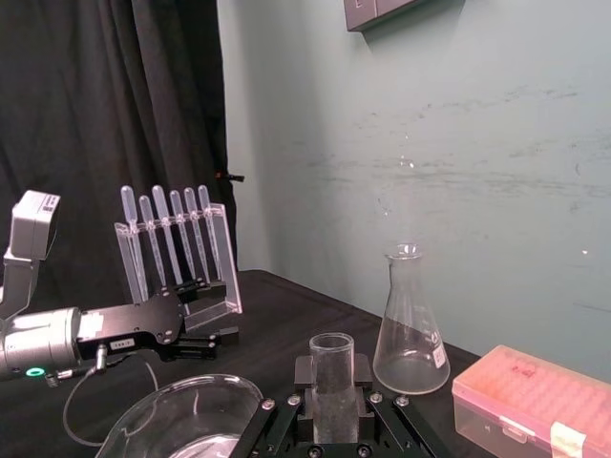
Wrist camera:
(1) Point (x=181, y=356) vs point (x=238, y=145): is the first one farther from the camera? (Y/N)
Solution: N.
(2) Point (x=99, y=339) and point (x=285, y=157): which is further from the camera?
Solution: Point (x=285, y=157).
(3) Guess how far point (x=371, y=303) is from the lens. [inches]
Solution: 39.7 inches.
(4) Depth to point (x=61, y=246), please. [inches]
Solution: 42.2 inches.
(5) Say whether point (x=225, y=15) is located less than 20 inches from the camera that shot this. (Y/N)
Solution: N.
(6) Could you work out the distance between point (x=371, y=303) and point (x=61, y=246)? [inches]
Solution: 35.2 inches.
